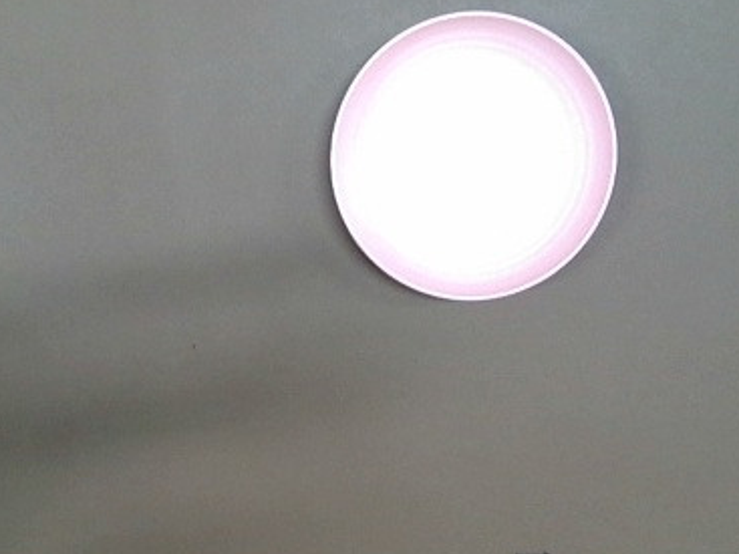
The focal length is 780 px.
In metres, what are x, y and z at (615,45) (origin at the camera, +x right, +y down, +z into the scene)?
(0.172, -0.163, 0.556)

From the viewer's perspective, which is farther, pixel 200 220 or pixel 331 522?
pixel 331 522

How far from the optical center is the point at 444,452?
23.74 inches

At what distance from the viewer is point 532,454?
23.81 inches

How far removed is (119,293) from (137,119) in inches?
5.06

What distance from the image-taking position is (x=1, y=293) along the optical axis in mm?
574

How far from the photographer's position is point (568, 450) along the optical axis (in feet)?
1.984

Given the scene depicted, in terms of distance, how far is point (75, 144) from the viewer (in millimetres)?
557

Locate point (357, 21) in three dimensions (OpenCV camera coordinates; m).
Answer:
(-0.009, -0.179, 0.549)

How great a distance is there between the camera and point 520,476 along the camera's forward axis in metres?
0.607

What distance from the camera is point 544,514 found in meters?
0.613

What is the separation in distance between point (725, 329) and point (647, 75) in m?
0.198

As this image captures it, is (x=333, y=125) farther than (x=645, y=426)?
No

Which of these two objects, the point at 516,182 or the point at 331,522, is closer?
the point at 516,182

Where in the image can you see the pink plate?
(472, 156)

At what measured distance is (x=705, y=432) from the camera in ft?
1.985

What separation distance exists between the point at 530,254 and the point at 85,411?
0.356 meters

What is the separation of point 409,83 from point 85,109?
23.3 centimetres
